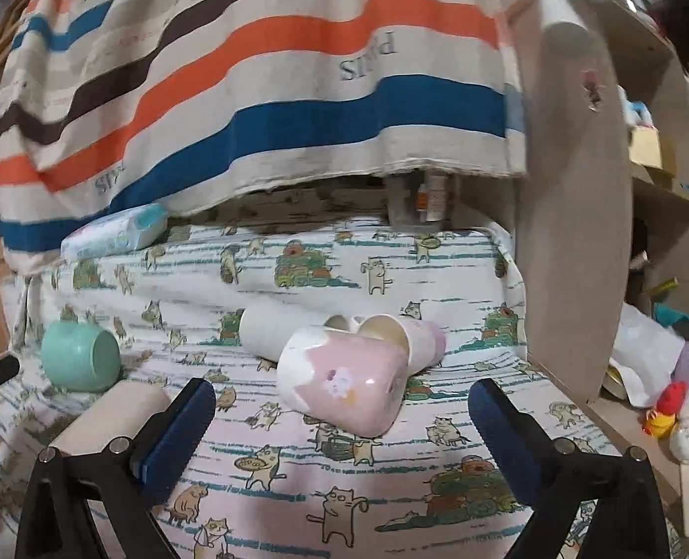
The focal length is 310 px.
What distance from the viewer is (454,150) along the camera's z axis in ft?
1.020

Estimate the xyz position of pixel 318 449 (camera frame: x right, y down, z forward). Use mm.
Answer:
(-21, 139, 220)

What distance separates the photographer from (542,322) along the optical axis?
13.03 inches

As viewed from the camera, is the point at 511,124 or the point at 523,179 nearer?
the point at 511,124

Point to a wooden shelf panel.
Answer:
(575, 235)

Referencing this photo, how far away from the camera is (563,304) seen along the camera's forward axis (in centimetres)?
28.8

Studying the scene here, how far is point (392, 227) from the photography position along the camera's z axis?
414 millimetres

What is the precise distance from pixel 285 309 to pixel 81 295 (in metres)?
0.406

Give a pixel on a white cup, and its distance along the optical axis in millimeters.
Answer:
(273,336), 334 millimeters

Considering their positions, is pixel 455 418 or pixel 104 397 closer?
pixel 104 397

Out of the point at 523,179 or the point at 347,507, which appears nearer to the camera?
the point at 347,507

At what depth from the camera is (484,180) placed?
43.4 centimetres

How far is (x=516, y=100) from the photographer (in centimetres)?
29.8

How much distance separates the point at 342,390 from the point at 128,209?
0.515m

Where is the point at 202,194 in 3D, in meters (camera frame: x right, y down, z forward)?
(-0.223, -0.136, 0.431)

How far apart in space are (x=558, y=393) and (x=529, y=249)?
0.639ft

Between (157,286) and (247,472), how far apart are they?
12.77 inches

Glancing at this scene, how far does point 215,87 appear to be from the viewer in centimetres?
35.2

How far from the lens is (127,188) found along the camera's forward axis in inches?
17.75
